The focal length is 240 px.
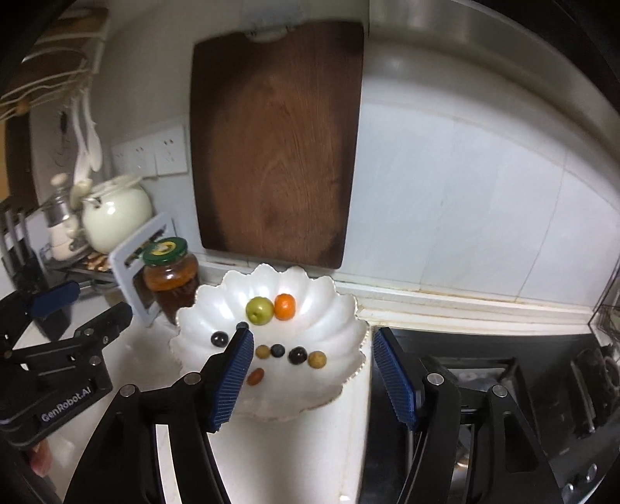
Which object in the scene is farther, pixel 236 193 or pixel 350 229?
pixel 350 229

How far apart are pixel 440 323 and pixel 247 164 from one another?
445mm

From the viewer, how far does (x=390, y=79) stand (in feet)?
0.79

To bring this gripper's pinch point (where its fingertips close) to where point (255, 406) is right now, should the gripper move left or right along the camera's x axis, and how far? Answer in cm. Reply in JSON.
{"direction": "left", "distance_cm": 7.4}

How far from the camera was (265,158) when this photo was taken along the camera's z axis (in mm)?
316

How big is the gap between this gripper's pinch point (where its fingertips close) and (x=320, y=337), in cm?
26.1

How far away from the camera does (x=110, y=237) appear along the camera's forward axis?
0.31 meters

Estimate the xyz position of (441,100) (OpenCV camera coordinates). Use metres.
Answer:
(0.182, -0.234, 0.239)

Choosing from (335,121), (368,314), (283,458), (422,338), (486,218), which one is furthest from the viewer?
(368,314)

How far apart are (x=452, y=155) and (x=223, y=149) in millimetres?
346

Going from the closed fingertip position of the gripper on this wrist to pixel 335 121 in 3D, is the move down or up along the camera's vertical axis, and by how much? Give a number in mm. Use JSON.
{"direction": "up", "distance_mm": 227}

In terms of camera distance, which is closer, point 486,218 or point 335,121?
point 335,121

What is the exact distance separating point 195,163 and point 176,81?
175mm

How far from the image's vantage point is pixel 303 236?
1.218 ft

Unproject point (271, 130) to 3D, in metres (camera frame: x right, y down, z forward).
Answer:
(-0.058, -0.190, 0.292)

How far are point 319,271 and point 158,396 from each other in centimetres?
38.4

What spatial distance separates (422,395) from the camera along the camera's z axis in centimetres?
6.8

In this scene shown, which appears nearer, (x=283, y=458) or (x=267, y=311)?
(x=283, y=458)

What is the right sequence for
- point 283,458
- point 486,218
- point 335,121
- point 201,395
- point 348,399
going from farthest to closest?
point 486,218, point 348,399, point 335,121, point 283,458, point 201,395

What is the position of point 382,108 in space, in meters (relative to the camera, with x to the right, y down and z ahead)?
(0.097, -0.220, 0.269)

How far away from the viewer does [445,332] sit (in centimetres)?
38.8

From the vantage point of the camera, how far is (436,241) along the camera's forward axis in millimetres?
364

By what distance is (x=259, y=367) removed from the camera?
0.33 metres

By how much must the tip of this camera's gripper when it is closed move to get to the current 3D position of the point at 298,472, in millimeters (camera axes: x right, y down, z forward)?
(-18, 206, 75)

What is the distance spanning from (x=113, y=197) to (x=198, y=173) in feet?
0.55

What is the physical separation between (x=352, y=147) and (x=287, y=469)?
41.4cm

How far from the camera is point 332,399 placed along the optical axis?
22.8 centimetres
